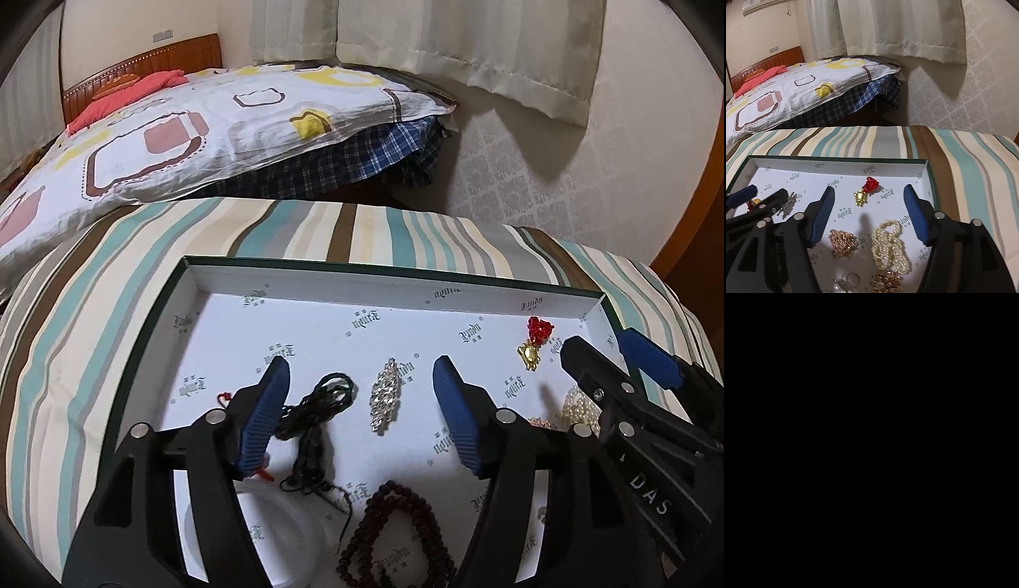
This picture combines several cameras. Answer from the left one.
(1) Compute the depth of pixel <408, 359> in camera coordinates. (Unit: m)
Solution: Roughly 0.16 meters.
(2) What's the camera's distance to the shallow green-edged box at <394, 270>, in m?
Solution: It's roughly 0.17 meters from the lens.
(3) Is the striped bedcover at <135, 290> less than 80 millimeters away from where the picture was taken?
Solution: Nope.
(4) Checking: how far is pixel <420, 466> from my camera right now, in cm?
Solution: 12 centimeters or so.
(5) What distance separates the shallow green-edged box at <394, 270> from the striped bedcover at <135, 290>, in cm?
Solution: Around 21 centimeters.
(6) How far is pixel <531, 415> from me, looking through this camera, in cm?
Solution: 14 centimeters from the camera.
